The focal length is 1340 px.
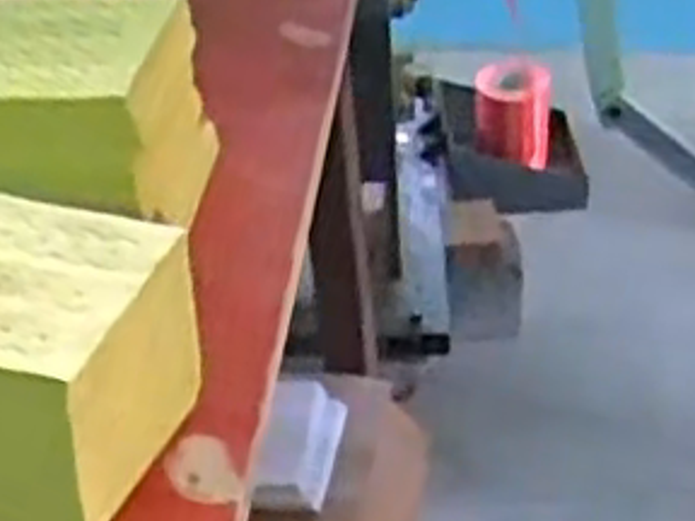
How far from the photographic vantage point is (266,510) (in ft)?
3.260

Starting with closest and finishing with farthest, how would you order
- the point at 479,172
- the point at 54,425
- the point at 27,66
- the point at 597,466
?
the point at 54,425 → the point at 27,66 → the point at 597,466 → the point at 479,172

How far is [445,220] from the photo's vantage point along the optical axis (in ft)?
5.948

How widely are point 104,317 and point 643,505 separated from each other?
1211mm

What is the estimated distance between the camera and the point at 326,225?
1.030 m

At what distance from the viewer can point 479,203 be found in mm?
1873

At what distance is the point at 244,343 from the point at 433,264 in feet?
3.637

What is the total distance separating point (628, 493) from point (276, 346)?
1.061 metres

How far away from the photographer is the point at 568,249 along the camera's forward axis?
1.926 meters

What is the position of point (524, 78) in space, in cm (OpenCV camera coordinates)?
(24.0, -24.8, 184.3)

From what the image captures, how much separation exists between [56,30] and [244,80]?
0.543ft

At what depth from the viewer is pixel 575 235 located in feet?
6.333

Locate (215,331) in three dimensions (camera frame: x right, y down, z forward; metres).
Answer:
(-0.067, 0.036, 0.685)

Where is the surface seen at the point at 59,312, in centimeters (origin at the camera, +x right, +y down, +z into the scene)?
(-12.0, 2.2, 55.2)

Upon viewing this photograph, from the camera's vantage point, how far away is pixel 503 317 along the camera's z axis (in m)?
1.864

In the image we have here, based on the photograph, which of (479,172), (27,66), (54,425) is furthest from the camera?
(479,172)

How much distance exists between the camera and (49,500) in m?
0.557

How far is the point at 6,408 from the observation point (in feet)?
1.751

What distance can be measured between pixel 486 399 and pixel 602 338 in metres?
0.194

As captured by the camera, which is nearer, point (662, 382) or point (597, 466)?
point (597, 466)

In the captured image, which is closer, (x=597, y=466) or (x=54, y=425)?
(x=54, y=425)

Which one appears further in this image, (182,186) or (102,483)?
(182,186)

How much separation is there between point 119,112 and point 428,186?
1.169 metres
